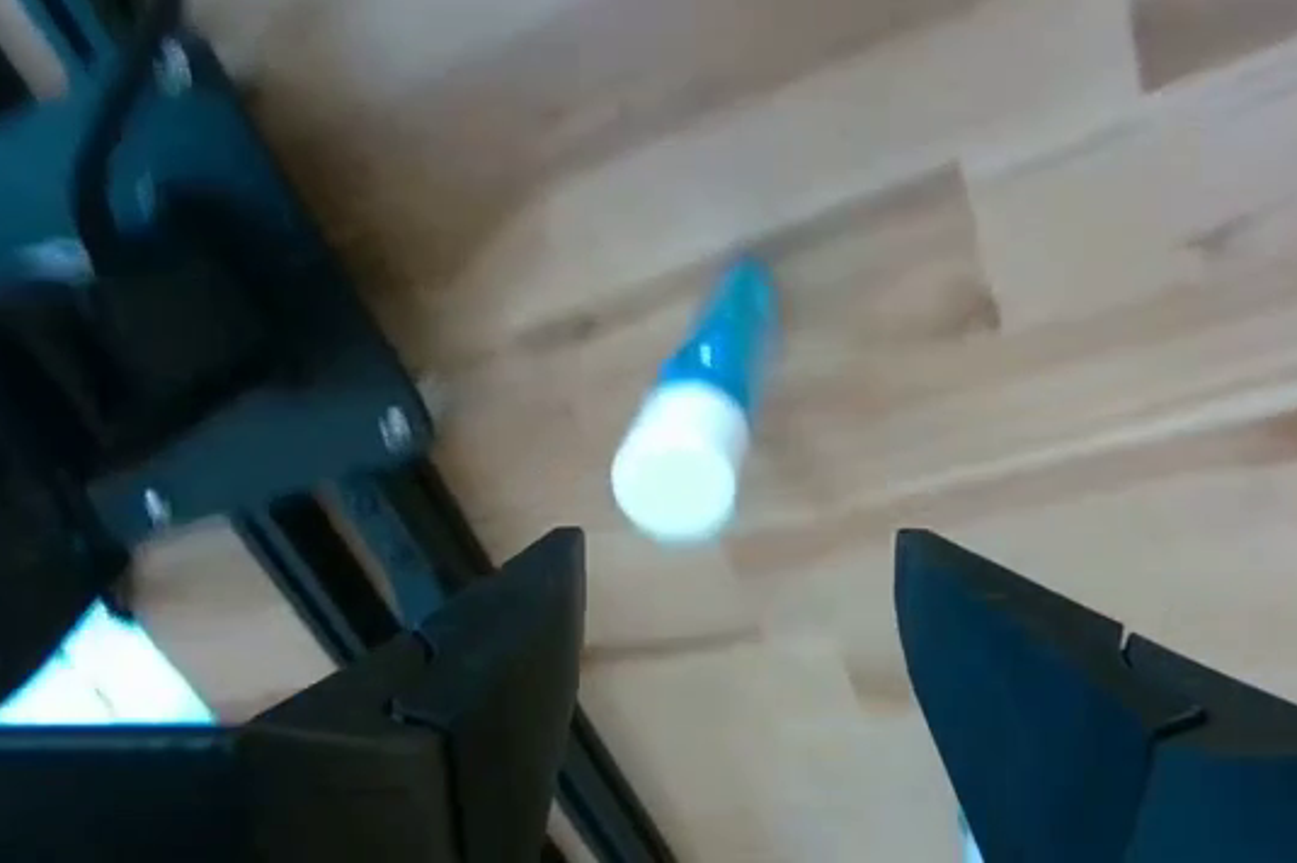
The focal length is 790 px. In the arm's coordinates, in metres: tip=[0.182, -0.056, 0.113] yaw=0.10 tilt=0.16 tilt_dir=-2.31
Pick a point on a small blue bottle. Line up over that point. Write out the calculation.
Small blue bottle: pixel (694, 427)
Where the gripper would land: (741, 474)
Offset right in the picture ≈ -0.008 m
Offset up in the picture ≈ 0.006 m
Picture right, in the arm's axes = (cos(yaw), sin(yaw)) = (cos(0.10), sin(0.10)) = (0.995, 0.100)
Picture up, in the arm's axes = (-sin(yaw), cos(yaw)) = (-0.100, 0.995)
Move = offset right × picture right + offset up × picture up = -0.008 × (0.995, 0.100) + 0.006 × (-0.100, 0.995) = (-0.009, 0.005) m
Target = tip + move = (0.182, -0.056) + (-0.009, 0.005) = (0.173, -0.051) m
Distance to move = √((-0.009)² + 0.005²) = 0.010 m
Lined up before the move (within 0.02 m)? 0.010 < 0.02, so yes
